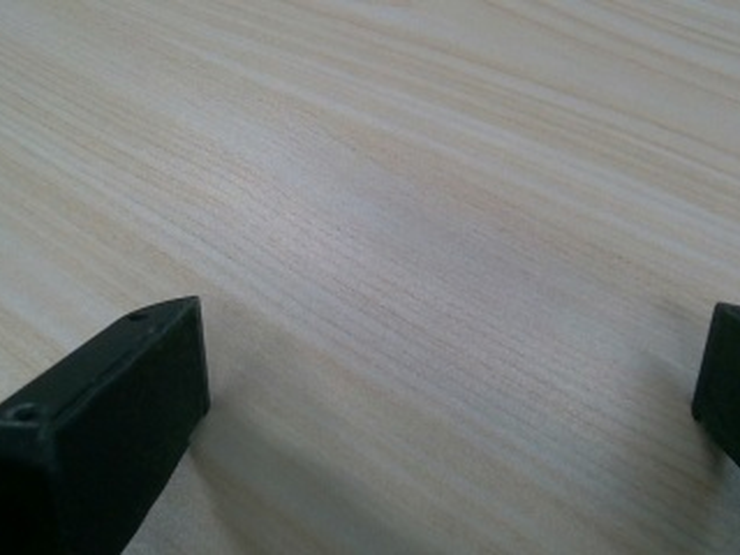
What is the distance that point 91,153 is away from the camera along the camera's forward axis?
5.12 inches

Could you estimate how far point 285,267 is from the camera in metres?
0.112

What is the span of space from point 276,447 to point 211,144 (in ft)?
0.253

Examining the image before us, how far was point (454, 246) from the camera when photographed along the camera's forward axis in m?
0.112

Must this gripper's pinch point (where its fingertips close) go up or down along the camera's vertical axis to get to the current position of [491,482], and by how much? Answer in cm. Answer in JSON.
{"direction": "down", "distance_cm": 3.1}

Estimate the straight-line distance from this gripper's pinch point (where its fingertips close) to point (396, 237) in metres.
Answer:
0.018

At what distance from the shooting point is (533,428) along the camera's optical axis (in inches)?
3.69

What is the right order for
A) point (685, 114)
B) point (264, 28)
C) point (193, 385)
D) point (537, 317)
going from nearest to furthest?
point (193, 385) < point (537, 317) < point (685, 114) < point (264, 28)

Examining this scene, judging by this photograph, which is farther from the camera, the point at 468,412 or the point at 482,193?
the point at 482,193

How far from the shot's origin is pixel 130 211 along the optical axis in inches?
4.78

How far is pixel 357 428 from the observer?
9.6cm

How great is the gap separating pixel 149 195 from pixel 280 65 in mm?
51

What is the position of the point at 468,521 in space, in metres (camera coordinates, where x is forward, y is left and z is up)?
(0.087, -0.017, -0.043)

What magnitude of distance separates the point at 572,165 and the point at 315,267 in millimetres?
67

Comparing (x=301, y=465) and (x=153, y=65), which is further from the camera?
(x=153, y=65)

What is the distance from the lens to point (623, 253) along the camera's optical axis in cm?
10.9

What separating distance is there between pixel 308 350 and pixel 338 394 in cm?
1.1

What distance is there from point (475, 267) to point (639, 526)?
57mm

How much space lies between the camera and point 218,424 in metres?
0.098

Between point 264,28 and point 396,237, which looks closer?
point 396,237

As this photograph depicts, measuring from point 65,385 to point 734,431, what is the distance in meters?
0.091

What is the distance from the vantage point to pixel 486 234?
0.113 metres

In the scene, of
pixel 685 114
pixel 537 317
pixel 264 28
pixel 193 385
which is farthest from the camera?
pixel 264 28

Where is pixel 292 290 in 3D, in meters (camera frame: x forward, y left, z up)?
(0.110, 0.016, -0.003)

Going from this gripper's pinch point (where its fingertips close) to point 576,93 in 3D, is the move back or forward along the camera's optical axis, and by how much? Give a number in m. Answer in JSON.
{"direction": "forward", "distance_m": 0.019}

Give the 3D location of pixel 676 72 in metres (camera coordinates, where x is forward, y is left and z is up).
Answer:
(0.133, -0.085, 0.057)

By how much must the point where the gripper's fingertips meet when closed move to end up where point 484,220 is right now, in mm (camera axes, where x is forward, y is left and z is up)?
(3, -11, 20)
